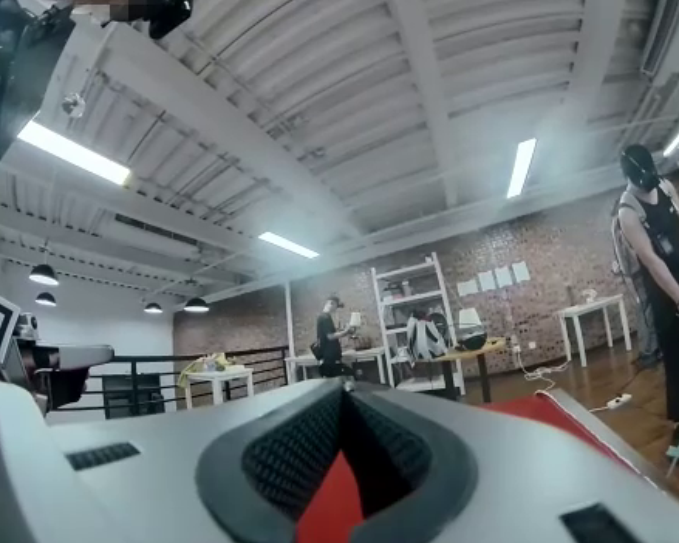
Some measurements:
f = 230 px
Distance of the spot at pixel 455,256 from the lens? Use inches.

approximately 140.9 inches

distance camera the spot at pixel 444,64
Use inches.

approximately 55.5 inches

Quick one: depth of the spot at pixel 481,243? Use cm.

approximately 340.2 centimetres

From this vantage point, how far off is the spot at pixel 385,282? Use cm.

approximately 390.6 centimetres

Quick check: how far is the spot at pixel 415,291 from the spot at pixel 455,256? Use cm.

approximately 89.3 centimetres

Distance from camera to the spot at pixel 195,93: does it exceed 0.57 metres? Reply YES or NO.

YES

